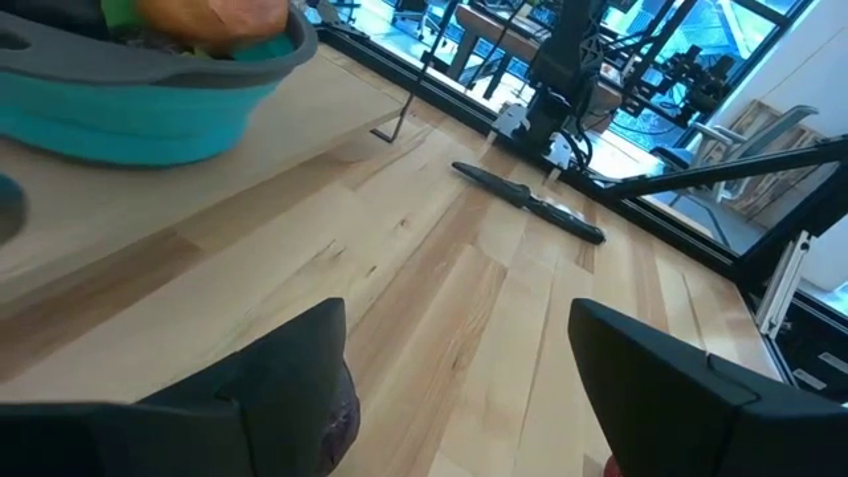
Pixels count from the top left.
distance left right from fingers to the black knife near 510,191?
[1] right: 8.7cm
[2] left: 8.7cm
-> 1
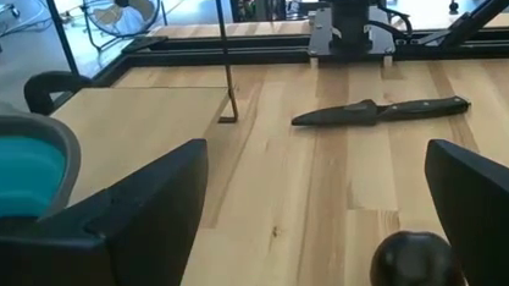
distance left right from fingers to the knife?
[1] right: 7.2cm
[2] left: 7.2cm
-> 1
